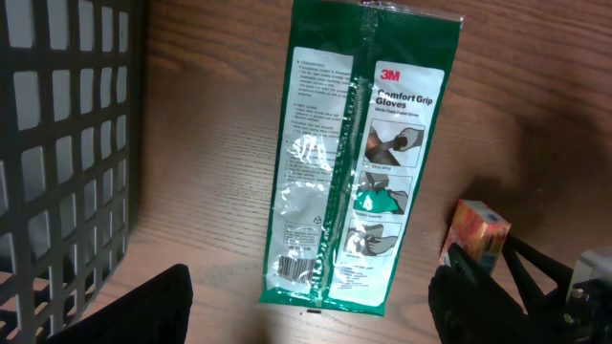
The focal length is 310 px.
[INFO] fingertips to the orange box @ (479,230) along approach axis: 14.3 centimetres.
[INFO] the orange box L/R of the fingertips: Right.
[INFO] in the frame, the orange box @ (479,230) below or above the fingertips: Above.
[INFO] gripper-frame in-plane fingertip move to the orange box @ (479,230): Right: 14.5 centimetres and down: 8.7 centimetres.
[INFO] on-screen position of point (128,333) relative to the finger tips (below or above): Below.
